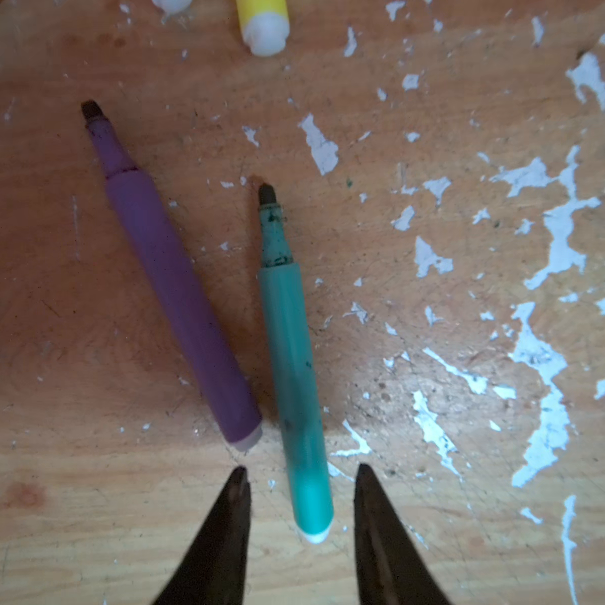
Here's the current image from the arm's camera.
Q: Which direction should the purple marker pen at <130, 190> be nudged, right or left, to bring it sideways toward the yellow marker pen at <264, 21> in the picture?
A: right
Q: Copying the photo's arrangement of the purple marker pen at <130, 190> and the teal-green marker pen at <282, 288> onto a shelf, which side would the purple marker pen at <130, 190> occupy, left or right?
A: left
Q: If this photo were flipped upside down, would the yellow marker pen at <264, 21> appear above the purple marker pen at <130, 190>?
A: no
